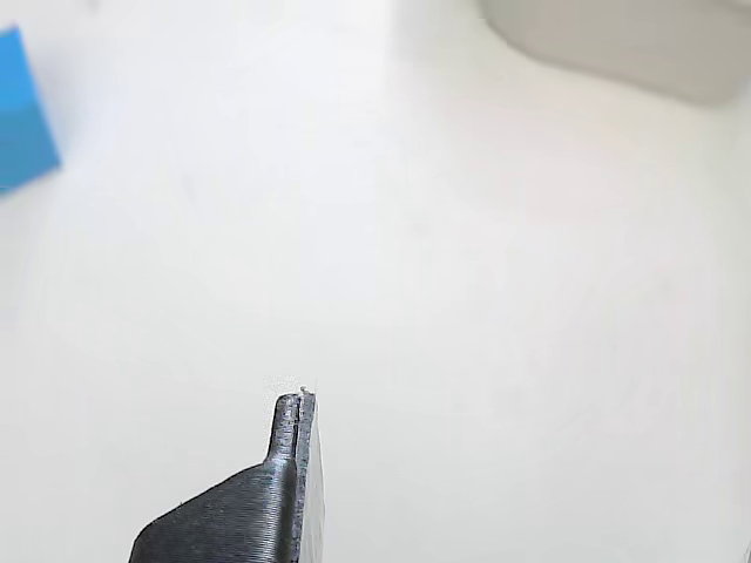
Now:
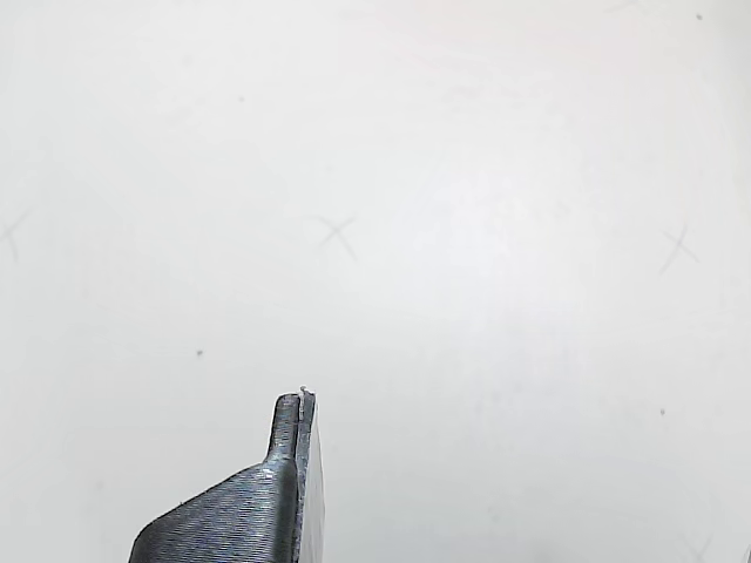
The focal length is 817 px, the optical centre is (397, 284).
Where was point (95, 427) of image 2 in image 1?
out of view
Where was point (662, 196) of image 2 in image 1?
[661, 485]
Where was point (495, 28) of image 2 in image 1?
[553, 322]
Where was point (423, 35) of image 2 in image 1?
[491, 325]
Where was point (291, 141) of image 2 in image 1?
[374, 418]
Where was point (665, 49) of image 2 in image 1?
[691, 345]
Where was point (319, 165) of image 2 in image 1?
[395, 444]
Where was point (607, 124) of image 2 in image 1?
[629, 421]
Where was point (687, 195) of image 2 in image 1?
[681, 484]
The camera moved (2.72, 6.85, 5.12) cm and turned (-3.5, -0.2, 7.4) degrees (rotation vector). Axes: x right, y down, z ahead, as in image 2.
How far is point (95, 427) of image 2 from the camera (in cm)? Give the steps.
In image 1: out of view, so can't triangulate
Depth ≈ 18.6 cm
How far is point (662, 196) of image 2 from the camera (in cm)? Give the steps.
In image 1: (661, 485)
Lens distortion: too large to triangulate
Depth ≈ 22.1 cm
